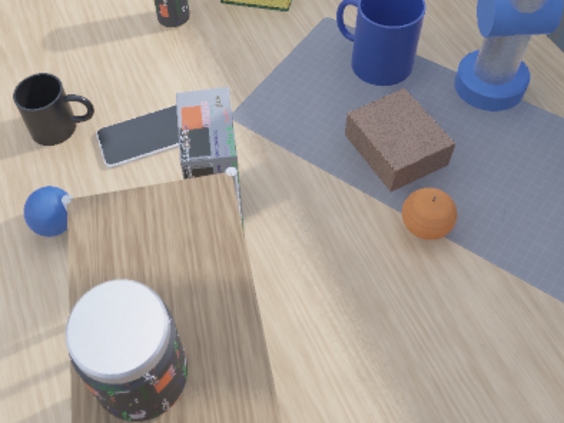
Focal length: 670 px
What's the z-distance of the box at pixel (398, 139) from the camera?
The camera is 86.6 cm from the box at pixel (398, 139).
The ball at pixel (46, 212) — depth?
About 79.3 cm.
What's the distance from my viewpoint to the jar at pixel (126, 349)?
About 42.2 cm from the camera.
